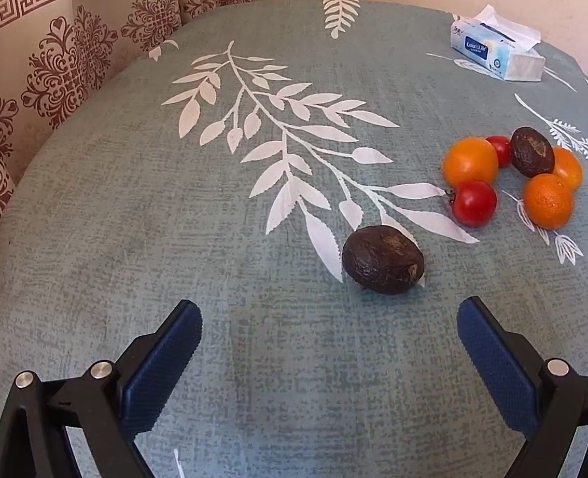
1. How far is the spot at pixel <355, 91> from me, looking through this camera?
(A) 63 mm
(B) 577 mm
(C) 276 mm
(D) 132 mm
(C) 276 mm
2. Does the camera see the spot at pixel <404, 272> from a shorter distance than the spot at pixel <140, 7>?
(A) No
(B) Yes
(B) Yes
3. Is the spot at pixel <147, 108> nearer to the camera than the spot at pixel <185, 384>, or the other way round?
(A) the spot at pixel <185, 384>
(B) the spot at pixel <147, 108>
(A) the spot at pixel <185, 384>
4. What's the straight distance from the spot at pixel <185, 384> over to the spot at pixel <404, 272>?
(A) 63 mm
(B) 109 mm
(B) 109 mm
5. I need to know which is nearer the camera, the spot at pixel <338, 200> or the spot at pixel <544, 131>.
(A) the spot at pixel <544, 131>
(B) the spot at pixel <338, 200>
(B) the spot at pixel <338, 200>
